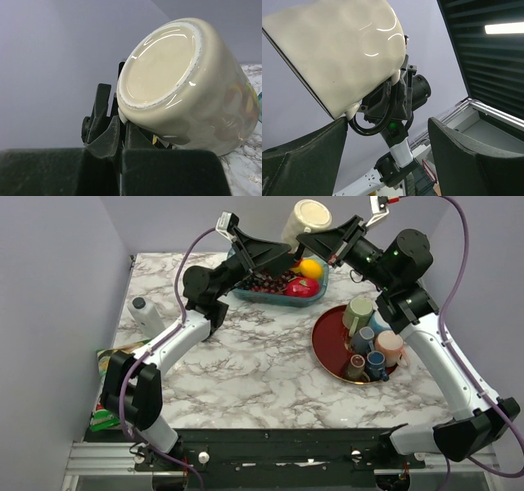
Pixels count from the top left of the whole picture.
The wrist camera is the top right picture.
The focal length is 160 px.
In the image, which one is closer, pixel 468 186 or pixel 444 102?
pixel 468 186

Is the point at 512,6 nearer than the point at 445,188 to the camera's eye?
No

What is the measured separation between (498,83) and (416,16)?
2169 mm

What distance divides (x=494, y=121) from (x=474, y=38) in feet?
5.252

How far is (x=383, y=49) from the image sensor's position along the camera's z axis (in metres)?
0.119

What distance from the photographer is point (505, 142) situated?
265.2 cm

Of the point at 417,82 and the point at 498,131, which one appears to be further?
the point at 498,131

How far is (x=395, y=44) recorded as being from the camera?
12.2 cm

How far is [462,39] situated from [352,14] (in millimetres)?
2705

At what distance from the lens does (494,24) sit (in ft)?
5.990

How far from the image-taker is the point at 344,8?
0.103 metres

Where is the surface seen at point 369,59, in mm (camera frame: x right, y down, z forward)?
(-17, -29, 115)

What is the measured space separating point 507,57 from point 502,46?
15.9cm

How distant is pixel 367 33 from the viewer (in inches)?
4.33

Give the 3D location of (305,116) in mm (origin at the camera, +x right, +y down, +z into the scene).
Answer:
(-377, 69, 679)

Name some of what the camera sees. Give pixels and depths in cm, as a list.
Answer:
- mug (344, 53): 10.4 cm

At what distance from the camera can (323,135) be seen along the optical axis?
3.92 inches

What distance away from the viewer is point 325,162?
102 mm
